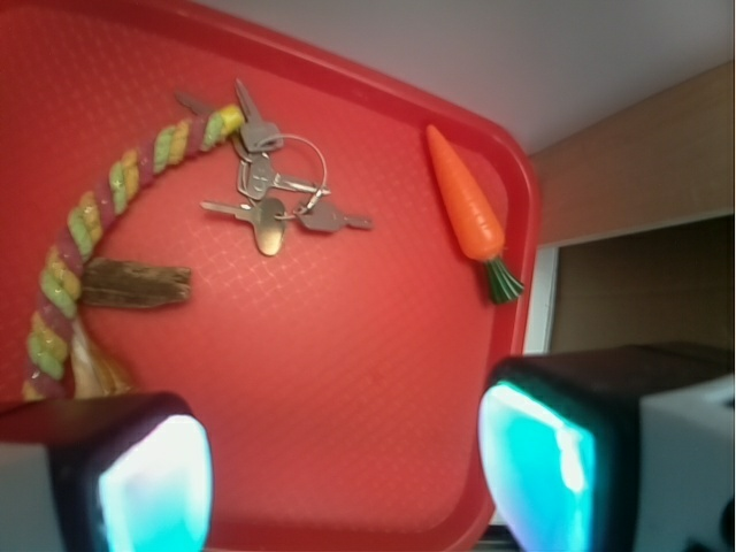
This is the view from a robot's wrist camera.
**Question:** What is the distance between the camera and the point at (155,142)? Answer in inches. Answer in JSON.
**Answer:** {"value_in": 8}

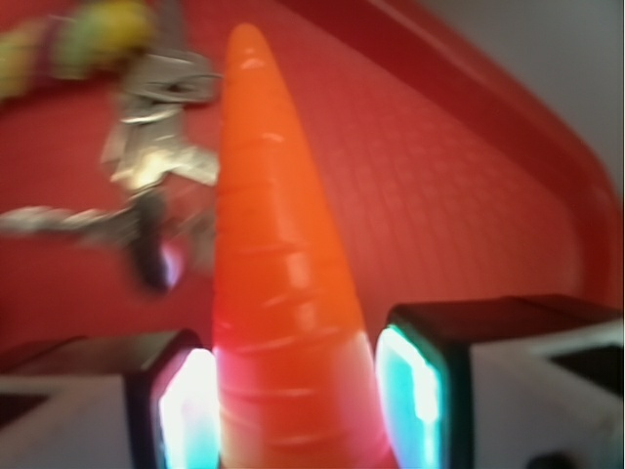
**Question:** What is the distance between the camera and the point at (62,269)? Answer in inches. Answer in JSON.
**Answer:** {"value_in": 3}

